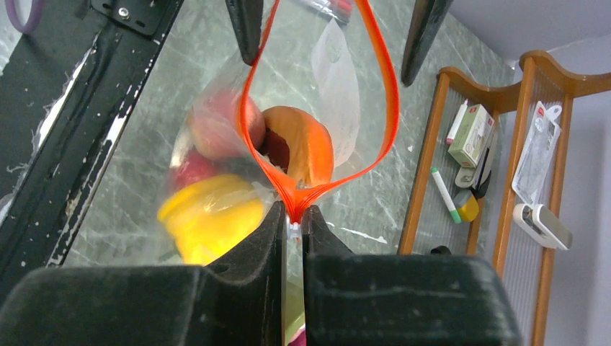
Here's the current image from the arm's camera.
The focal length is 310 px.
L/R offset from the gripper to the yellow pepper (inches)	left 3.0
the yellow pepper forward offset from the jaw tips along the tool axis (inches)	2.2
